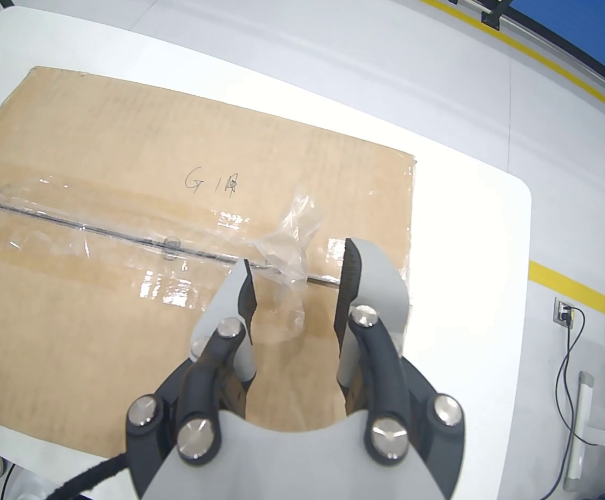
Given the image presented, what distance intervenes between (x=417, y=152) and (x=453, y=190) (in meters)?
0.082

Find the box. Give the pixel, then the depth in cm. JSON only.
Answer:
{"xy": [129, 315], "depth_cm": 15.2}

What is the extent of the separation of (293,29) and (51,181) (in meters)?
1.615

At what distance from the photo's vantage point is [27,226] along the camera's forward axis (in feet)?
0.518

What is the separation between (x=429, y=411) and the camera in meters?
0.065

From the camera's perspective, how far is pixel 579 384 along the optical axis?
38.63 inches

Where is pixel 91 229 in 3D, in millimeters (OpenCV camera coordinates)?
(-133, -12, 163)

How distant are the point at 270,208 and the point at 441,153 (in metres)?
0.362

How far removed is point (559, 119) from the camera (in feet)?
4.790

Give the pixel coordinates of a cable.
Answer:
[562, 374]

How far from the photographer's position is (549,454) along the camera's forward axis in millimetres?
890

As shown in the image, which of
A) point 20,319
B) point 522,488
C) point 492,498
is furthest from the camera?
point 522,488

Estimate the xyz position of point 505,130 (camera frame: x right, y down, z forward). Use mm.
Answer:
(1112, -644, 1355)

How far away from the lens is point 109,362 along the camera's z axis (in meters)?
0.144

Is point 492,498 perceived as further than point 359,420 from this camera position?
Yes

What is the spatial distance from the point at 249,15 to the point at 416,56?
0.944 metres

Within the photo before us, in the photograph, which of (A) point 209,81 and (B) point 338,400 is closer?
(B) point 338,400

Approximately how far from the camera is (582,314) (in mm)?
1092

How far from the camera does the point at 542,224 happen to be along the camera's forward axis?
3.987 ft
